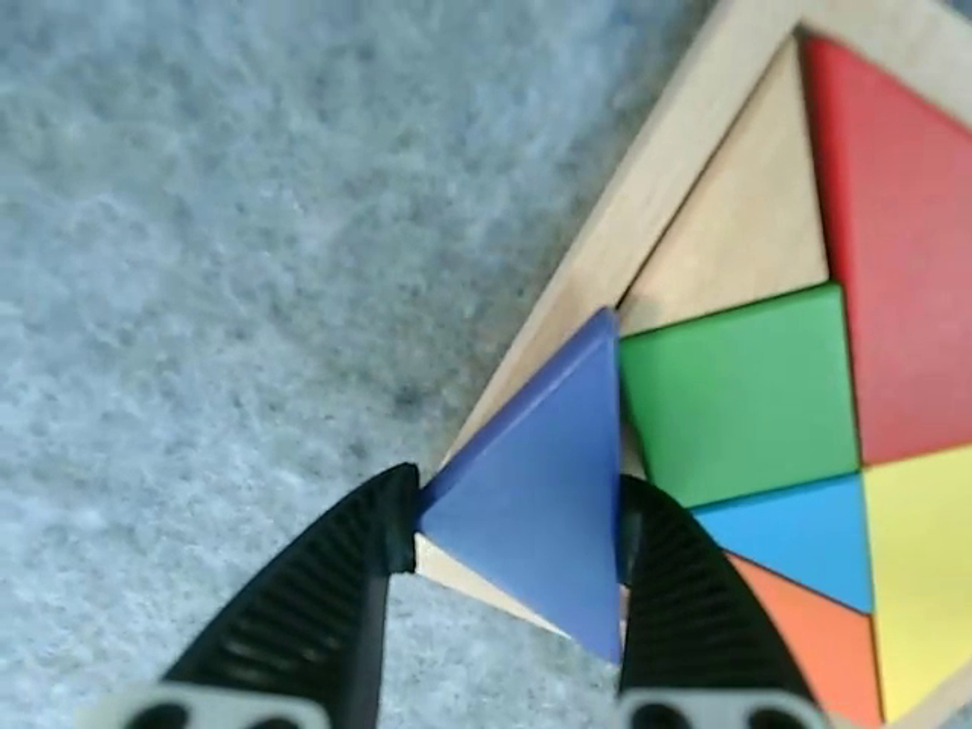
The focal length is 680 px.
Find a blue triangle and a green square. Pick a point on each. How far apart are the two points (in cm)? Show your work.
Blue triangle: pixel (521, 508), depth ≈ 11.2 cm
Green square: pixel (740, 401), depth ≈ 11.3 cm
Offset across the image ≈ 4.0 cm
Depth offset = 11.3 - 11.2 = 0.1 cm
Distance = √(offset across the image² + depth offset²) = √(4.0² + 0.1²) = 4.0 cm
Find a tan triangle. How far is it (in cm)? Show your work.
Location: (744, 242)
Edge pixels: (699, 181), (825, 260)
Span in the image = √((825 - 699)² + (260 - 181)²) = 149 px
Physical span ≈ 2.3 cm
Distance from the camera = focal length · physical span / span in the image = 680 · 2.3 / 149 = 10.5 cm
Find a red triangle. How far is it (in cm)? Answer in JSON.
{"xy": [892, 158], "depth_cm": 9.6}
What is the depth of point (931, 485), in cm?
12.0
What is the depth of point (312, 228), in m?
0.11
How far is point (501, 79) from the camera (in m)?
0.10
